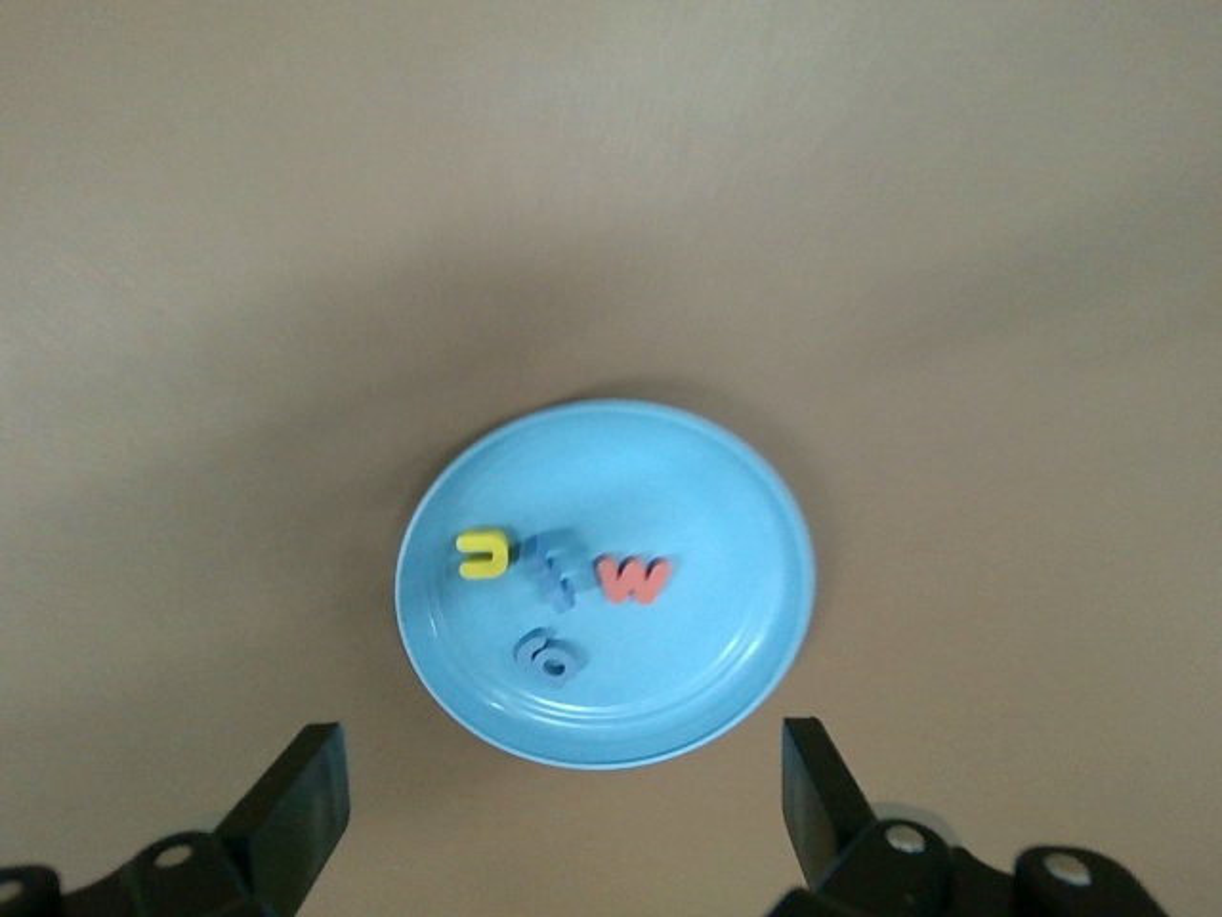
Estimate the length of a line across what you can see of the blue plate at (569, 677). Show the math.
True size ≈ 19.4 cm
Edge pixels: (398, 585), (814, 585)
Apparent size = 814 - 398 = 416 px
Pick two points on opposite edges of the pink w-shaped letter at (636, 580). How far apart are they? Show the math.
True size ≈ 3.3 cm
Edge pixels: (599, 578), (666, 582)
Apparent size = √((666 - 599)² + (582 - 578)²) = 67 px
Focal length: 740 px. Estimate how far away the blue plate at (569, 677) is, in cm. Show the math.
Distance = focal length × true size / apparent size = 740 × 19.4 / 416 = 34.5 cm
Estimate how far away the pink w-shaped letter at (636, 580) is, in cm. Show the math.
Distance = focal length × true size / apparent size = 740 × 3.3 / 67 = 36.4 cm
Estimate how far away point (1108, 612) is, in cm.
39.3
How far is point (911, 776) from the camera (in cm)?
42.6
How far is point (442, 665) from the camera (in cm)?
36.1
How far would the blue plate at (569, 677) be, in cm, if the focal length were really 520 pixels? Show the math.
Distance = focal length × true size / apparent size = 520 × 19.4 / 416 = 24.2 cm
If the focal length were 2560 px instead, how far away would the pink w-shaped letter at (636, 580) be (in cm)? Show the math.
Distance = focal length × true size / apparent size = 2560 × 3.3 / 67 = 126.1 cm
